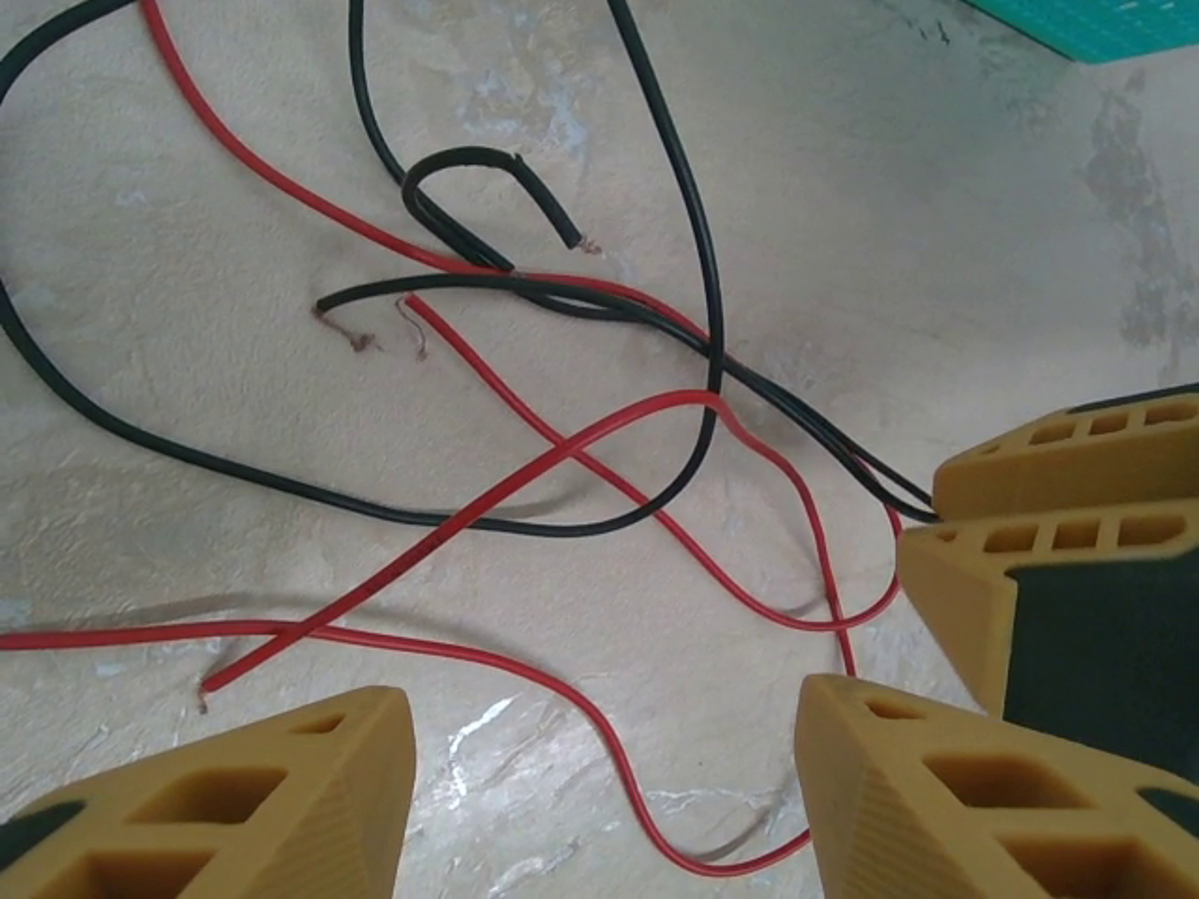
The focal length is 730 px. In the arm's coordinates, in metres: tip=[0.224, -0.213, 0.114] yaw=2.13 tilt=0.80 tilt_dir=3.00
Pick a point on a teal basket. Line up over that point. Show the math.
Teal basket: at (1089, 38)
Where the gripper would land: (371, 627)
Offset right in the picture ≈ 0.326 m
Offset up in the picture ≈ 0.264 m
Picture right, in the arm's axes = (cos(yaw), sin(yaw)) = (cos(2.13), sin(2.13)) = (-0.531, 0.848)
Picture up, in the arm's axes = (-sin(yaw), cos(yaw)) = (-0.848, -0.531)
Move = offset right · picture right + offset up · picture up = 0.326 · (-0.531, 0.848) + 0.264 · (-0.848, -0.531) = (-0.397, 0.136) m
Goal = tip + move = (0.224, -0.213) + (-0.397, 0.136) = (-0.173, -0.077) m
Distance to move = √((-0.397)² + 0.136²) = 0.420 m
Lined up to begin with (within 0.02 m)? 0.420 ≥ 0.02, so no
